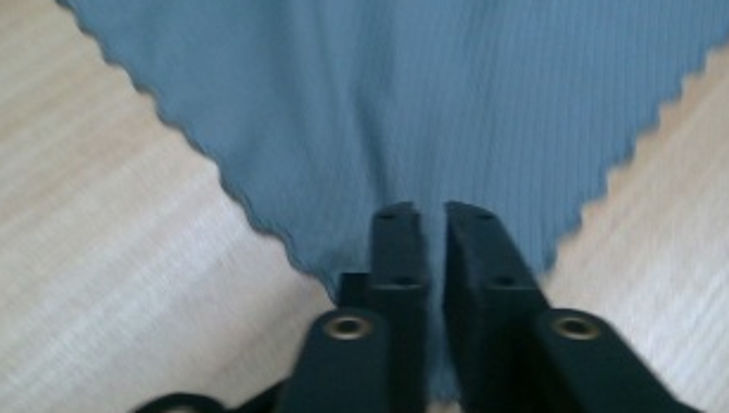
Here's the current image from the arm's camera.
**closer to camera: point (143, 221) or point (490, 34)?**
point (143, 221)

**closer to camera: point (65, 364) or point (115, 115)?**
point (65, 364)

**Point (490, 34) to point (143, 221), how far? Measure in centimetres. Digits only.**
10.7

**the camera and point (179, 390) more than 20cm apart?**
no

